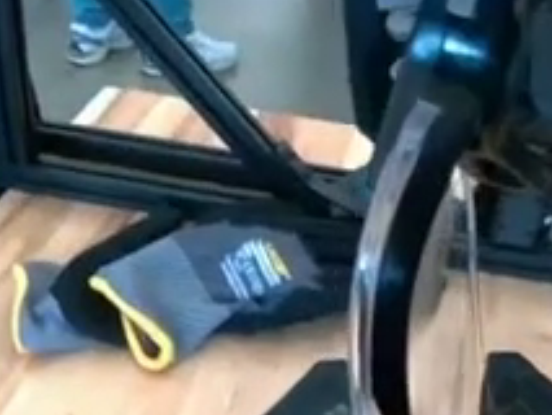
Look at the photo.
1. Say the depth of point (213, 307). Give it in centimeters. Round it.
About 50 cm
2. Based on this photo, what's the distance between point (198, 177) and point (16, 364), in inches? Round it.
About 8 in
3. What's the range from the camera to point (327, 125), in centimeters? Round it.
About 74 cm
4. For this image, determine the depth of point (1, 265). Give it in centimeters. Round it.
About 56 cm
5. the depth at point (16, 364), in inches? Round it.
About 19 in
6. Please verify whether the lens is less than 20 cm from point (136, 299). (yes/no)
No
